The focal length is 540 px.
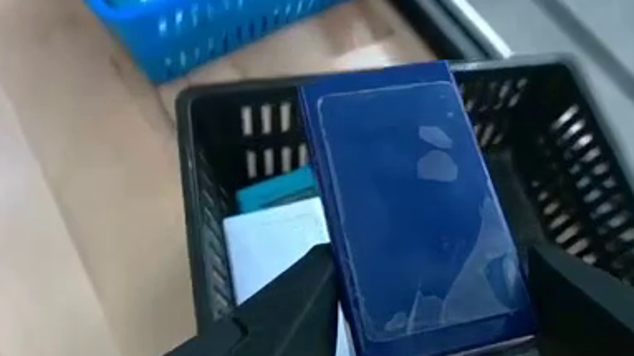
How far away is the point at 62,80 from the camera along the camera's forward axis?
25.1 centimetres

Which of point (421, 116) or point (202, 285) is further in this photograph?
point (202, 285)

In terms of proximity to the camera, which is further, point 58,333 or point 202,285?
point 58,333

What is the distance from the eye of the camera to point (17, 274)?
20.8 cm

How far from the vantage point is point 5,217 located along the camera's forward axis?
0.218 m

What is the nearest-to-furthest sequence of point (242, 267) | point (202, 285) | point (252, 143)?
point (202, 285) → point (242, 267) → point (252, 143)

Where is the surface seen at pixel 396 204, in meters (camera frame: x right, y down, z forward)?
(0.015, 0.005, 0.101)

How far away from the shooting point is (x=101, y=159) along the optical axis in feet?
0.763

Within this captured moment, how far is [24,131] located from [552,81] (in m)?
0.216

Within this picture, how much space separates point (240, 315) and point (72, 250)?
0.157 metres

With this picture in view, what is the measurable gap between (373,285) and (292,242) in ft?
0.292

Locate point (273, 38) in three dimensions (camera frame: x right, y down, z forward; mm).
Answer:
(-20, -68, 272)

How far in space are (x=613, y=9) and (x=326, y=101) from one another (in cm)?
176.7

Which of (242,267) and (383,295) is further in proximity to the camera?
(242,267)

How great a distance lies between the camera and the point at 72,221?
8.62 inches

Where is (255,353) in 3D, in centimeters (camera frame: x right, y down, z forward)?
(-0.7, 2.1, 6.6)

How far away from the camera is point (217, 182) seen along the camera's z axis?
19.9cm

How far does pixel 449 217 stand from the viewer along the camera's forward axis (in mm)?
100

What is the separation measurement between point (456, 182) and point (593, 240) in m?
0.127

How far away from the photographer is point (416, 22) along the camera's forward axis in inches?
10.83

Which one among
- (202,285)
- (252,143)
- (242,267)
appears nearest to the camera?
(202,285)

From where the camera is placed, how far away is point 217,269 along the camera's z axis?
167 mm

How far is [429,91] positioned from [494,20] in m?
1.489
